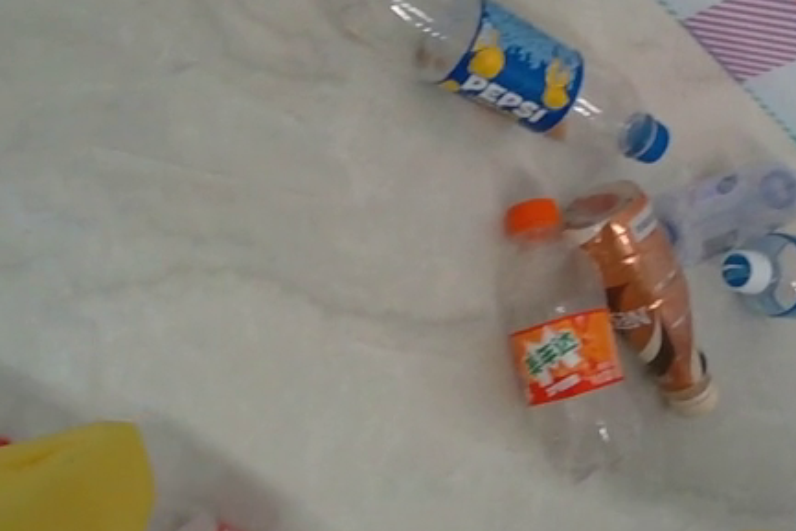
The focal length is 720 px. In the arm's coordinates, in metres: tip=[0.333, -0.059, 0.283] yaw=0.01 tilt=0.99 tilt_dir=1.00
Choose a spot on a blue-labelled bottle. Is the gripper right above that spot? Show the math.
Blue-labelled bottle: at (407, 8)
Spot straight below the gripper: (86, 437)
Error right in the picture ≈ 0.105 m
Error up in the picture ≈ 0.208 m
Picture right, in the arm's axes = (cos(yaw), sin(yaw)) = (cos(0.01), sin(0.01)) = (1.000, 0.010)
Picture up, in the arm's axes = (-sin(yaw), cos(yaw)) = (-0.010, 1.000)
Move = error right · picture right + error up · picture up = 0.105 · (1.000, 0.010) + 0.208 · (-0.010, 1.000) = (0.103, 0.209) m
Goal = tip + move = (0.333, -0.059) + (0.103, 0.209) = (0.436, 0.150) m
Distance to move = √(0.103² + 0.209²) = 0.233 m
Lined up (within 0.02 m)? 0.233 ≥ 0.02, so no
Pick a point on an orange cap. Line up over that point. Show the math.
Orange cap: at (528, 215)
Spot straight below the gripper: (86, 437)
Error right in the picture ≈ 0.205 m
Error up in the picture ≈ 0.120 m
Picture right, in the arm's axes = (cos(yaw), sin(yaw)) = (cos(0.01), sin(0.01)) = (1.000, 0.010)
Picture up, in the arm's axes = (-sin(yaw), cos(yaw)) = (-0.010, 1.000)
Move = error right · picture right + error up · picture up = 0.205 · (1.000, 0.010) + 0.120 · (-0.010, 1.000) = (0.204, 0.122) m
Goal = tip + move = (0.333, -0.059) + (0.204, 0.122) = (0.537, 0.063) m
Distance to move = √(0.204² + 0.122²) = 0.238 m
Lined up before the move (within 0.02 m)? 0.238 ≥ 0.02, so no
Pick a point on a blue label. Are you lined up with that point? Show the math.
Blue label: at (517, 68)
Spot straight below the gripper: (86, 437)
Error right in the picture ≈ 0.171 m
Error up in the picture ≈ 0.190 m
Picture right, in the arm's axes = (cos(yaw), sin(yaw)) = (cos(0.01), sin(0.01)) = (1.000, 0.010)
Picture up, in the arm's axes = (-sin(yaw), cos(yaw)) = (-0.010, 1.000)
Move = error right · picture right + error up · picture up = 0.171 · (1.000, 0.010) + 0.190 · (-0.010, 1.000) = (0.169, 0.192) m
Goal = tip + move = (0.333, -0.059) + (0.169, 0.192) = (0.502, 0.133) m
Distance to move = √(0.169² + 0.192²) = 0.256 m
Lined up (within 0.02 m)? 0.256 ≥ 0.02, so no
